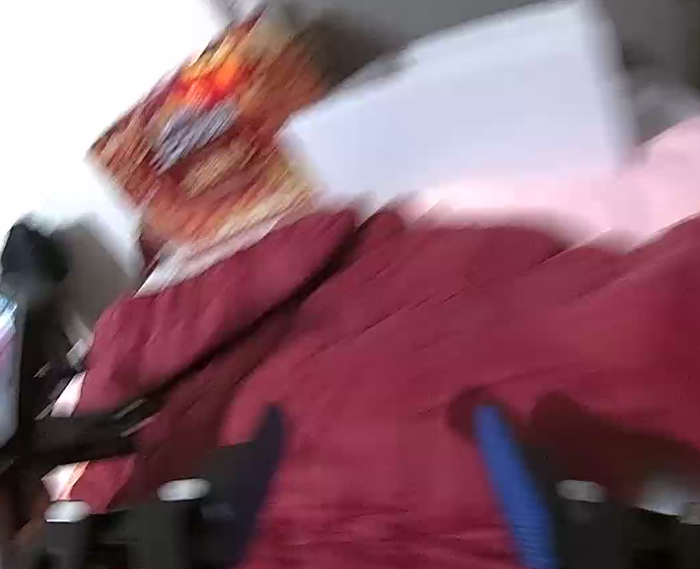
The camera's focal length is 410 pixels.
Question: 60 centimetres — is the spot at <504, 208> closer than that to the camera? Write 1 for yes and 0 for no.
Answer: 1

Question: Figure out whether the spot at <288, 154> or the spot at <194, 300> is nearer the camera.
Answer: The spot at <194, 300>.

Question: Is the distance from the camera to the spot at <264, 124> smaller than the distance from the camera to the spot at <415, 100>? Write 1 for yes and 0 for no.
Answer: 0

